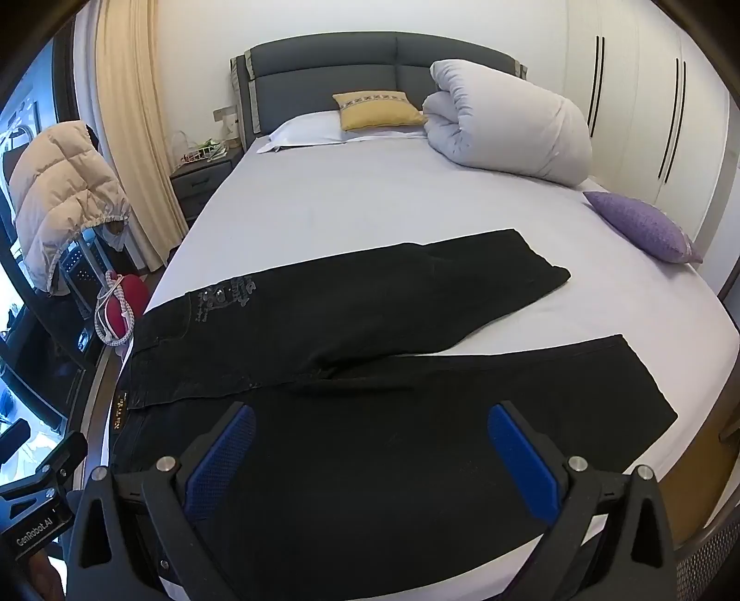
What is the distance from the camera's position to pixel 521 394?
0.287 m

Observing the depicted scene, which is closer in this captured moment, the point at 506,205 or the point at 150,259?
the point at 506,205

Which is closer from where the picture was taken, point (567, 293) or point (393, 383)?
point (393, 383)

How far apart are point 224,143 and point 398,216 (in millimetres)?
1617

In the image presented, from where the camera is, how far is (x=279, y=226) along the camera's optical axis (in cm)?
57.2

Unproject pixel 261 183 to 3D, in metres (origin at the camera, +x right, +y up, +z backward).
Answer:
(-0.355, 0.429, -0.784)

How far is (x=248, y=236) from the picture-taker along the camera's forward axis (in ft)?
1.826

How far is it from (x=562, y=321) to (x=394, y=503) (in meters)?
0.361

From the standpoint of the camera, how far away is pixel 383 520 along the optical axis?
204 mm

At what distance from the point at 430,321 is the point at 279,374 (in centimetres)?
20.2

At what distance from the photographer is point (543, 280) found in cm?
43.1

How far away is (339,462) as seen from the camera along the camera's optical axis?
0.791 feet

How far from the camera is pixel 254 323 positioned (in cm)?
36.9

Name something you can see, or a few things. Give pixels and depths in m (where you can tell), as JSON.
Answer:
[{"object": "bed", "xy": [370, 203], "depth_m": 0.627}, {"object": "purple cushion", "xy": [643, 226]}, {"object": "yellow cushion", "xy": [377, 111], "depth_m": 1.083}, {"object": "rolled white duvet", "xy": [504, 125], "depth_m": 0.670}]

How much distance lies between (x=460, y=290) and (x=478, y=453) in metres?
0.246

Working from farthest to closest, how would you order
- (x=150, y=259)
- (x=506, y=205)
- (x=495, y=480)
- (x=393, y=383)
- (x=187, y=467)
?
1. (x=150, y=259)
2. (x=506, y=205)
3. (x=393, y=383)
4. (x=495, y=480)
5. (x=187, y=467)

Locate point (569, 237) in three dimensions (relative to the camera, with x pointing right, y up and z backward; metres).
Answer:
(0.479, 0.194, -0.544)

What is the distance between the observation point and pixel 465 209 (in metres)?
0.609
